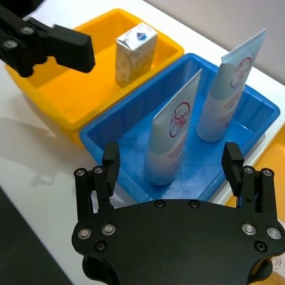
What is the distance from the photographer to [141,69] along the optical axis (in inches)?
16.50

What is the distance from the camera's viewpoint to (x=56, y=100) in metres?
0.44

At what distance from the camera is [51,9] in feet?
1.90

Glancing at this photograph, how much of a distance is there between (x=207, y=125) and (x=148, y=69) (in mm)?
167

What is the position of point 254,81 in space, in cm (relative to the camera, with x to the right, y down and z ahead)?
(22.6, -12.5, 45.7)

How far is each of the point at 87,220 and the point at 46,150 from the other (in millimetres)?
283

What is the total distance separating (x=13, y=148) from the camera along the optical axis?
369 millimetres

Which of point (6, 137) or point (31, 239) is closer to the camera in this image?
point (6, 137)

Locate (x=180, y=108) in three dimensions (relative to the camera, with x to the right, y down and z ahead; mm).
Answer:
(37, -33, 225)

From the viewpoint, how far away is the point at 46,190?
13.29 inches

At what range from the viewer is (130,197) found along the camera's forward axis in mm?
345

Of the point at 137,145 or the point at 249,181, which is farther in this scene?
the point at 137,145

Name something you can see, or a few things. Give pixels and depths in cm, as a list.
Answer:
- blue-grey tube [235, 88]: 27.7 cm
- white tube [173, 134]: 24.4 cm

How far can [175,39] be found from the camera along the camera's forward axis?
53.8cm

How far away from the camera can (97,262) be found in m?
0.11

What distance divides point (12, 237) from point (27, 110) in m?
0.75

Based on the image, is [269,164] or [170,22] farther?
[170,22]

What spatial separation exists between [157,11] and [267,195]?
0.58 metres
